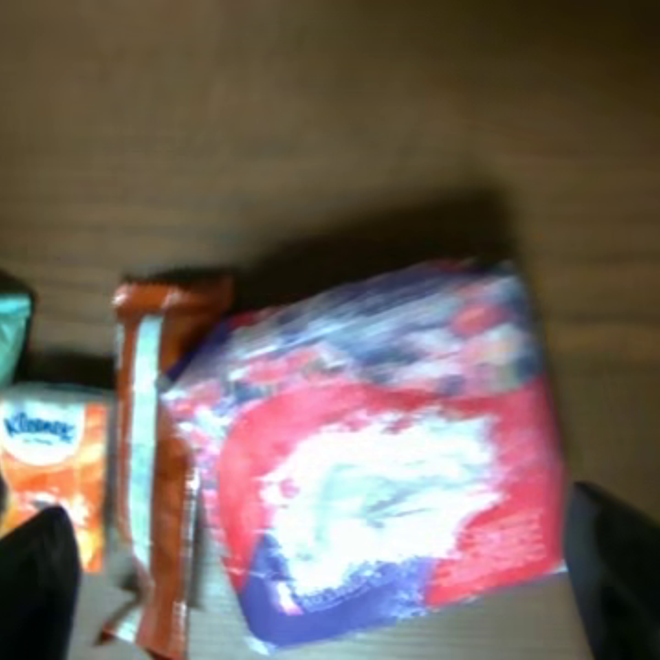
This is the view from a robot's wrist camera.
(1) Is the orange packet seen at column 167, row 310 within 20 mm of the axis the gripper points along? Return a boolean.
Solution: False
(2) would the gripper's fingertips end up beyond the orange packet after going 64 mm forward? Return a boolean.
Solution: False
